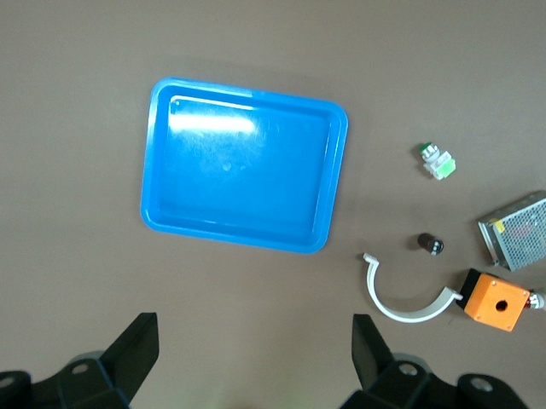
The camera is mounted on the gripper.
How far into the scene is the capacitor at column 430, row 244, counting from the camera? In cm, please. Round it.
57 cm
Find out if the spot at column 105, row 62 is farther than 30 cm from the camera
yes
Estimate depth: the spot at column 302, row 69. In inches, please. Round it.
22 in
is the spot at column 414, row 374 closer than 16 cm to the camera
yes
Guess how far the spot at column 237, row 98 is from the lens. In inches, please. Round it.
22 in
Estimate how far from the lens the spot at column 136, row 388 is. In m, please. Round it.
0.13 m
